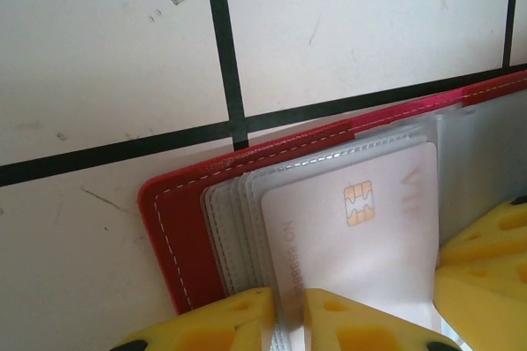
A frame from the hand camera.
What's the straight-line gap from fingertip to the credit card @ 354,264, in mm? A rough figure will do.
22 mm
what correction lines the end effector up with the card holder @ 168,219? horizontal and vertical
Use mm. A rough figure will do.
left by 27 mm, then up by 28 mm
What's the depth of the card holder @ 168,219 in this frame, in mm? A rough figure will do.
79 mm
